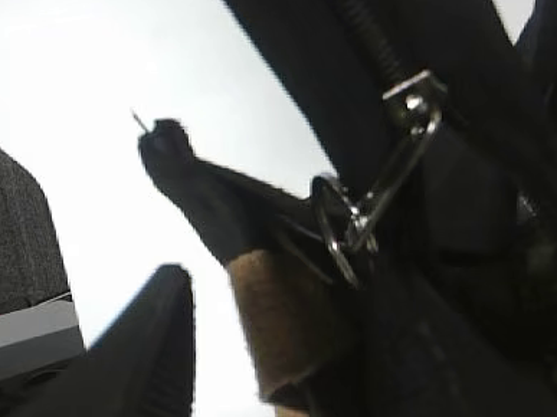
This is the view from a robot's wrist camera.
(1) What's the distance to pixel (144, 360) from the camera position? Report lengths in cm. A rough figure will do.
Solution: Somewhere near 9 centimetres.
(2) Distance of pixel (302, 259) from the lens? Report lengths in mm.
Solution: Close to 125 millimetres.
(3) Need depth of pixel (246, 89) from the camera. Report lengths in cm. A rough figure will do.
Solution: 36 centimetres or so.
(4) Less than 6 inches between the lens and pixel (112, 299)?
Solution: No.
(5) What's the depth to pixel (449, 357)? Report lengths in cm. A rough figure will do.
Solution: That's 9 centimetres.
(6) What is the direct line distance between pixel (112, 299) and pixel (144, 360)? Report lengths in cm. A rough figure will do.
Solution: Somewhere around 28 centimetres.
